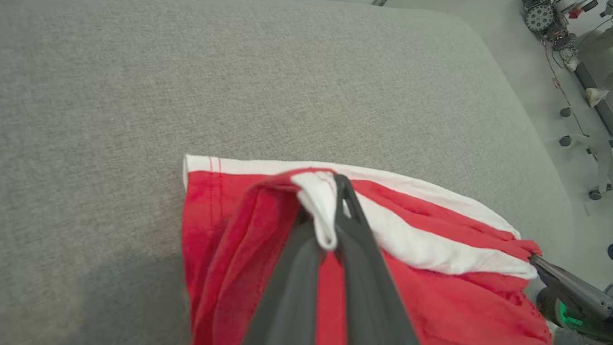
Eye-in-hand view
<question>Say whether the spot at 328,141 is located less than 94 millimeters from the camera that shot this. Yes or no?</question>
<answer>No</answer>
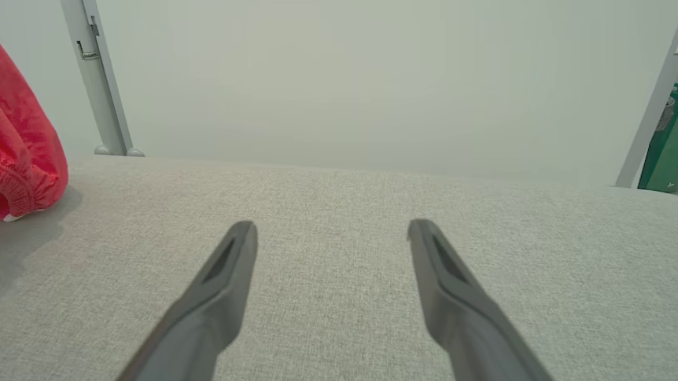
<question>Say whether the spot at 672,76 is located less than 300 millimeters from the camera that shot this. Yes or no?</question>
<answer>No</answer>
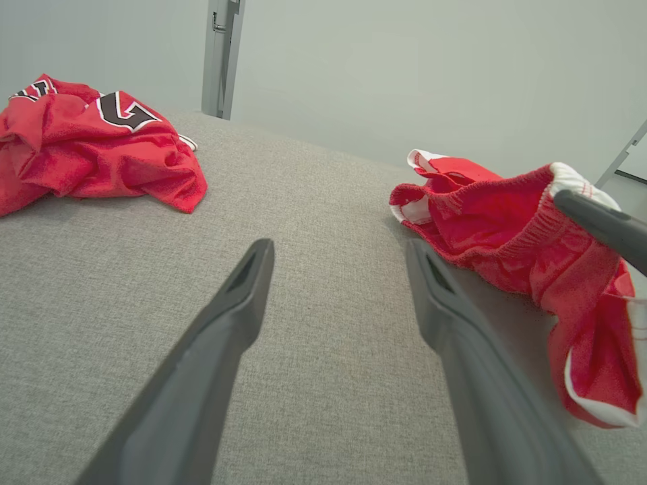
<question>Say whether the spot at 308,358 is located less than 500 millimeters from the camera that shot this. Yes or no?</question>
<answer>Yes</answer>
